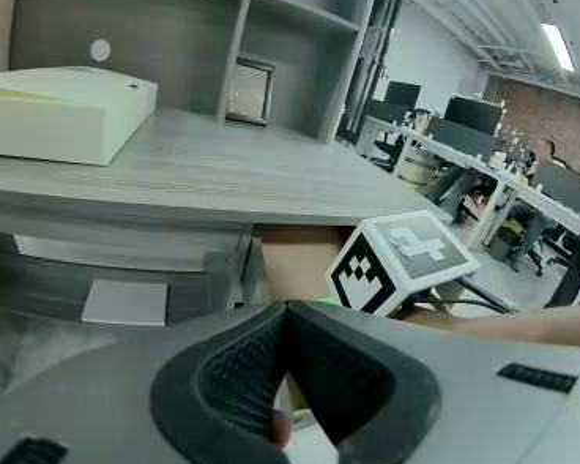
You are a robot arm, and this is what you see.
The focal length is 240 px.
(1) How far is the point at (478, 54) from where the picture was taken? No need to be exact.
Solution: 283 centimeters
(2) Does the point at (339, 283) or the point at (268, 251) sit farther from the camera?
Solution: The point at (268, 251)
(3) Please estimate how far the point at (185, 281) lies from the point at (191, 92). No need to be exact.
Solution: 49 centimeters
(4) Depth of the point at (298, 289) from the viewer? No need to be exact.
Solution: 34 centimeters
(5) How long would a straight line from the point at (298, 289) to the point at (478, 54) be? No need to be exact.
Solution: 518 centimeters
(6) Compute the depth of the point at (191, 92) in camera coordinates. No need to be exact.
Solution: 47 centimeters
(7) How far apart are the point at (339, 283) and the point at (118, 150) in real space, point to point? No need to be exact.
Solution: 27 centimeters
